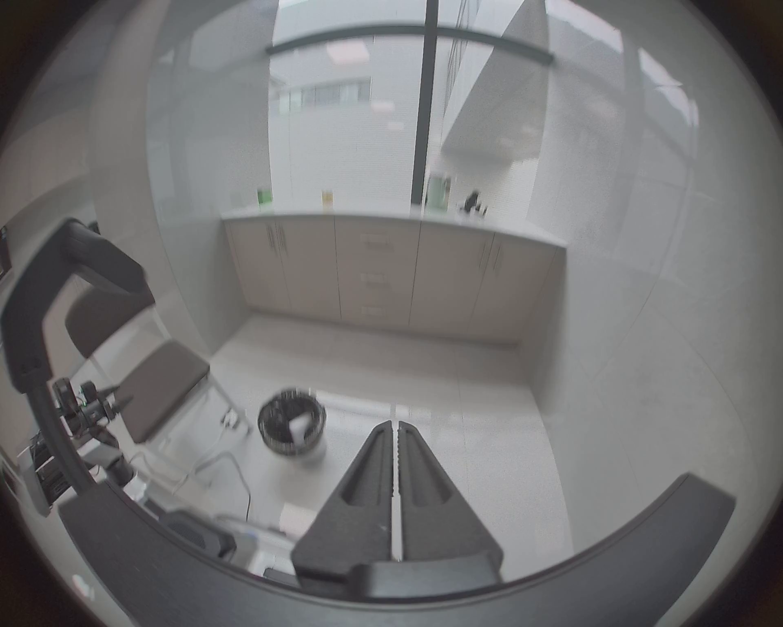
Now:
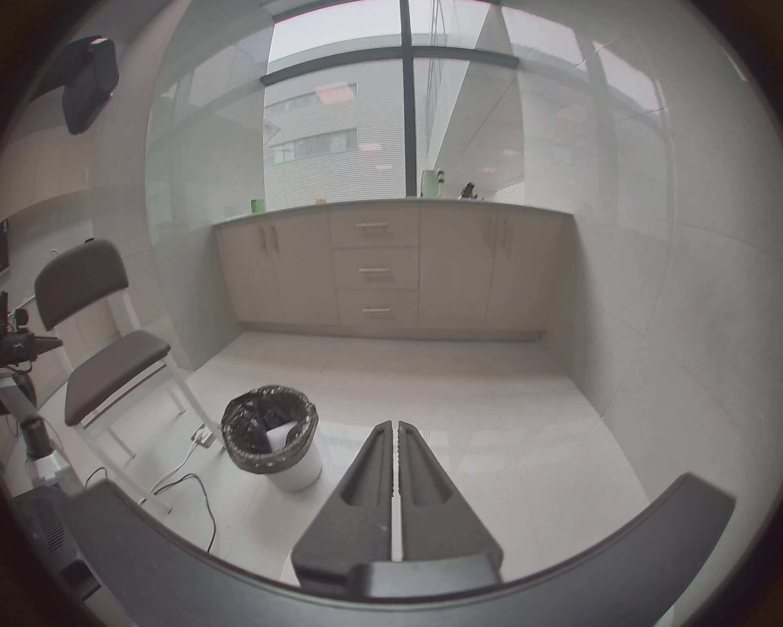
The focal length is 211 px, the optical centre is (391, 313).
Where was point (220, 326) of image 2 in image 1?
[231, 313]
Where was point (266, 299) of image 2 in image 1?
[274, 290]
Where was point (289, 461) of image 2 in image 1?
[307, 447]
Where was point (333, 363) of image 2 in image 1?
[334, 354]
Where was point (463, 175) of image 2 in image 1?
[470, 180]
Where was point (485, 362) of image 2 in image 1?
[462, 363]
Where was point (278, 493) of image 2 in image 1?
[296, 464]
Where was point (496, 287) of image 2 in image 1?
[481, 303]
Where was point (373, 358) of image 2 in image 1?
[368, 350]
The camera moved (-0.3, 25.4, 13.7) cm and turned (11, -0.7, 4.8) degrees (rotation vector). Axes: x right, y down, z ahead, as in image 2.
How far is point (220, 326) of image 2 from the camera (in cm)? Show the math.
Match in image 1: (231, 313)
Lens distortion: too large to triangulate
Estimated depth ≈ 113.2 cm
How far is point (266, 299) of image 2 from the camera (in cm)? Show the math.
Match in image 1: (274, 290)
Lens distortion: too large to triangulate
Estimated depth ≈ 120.8 cm
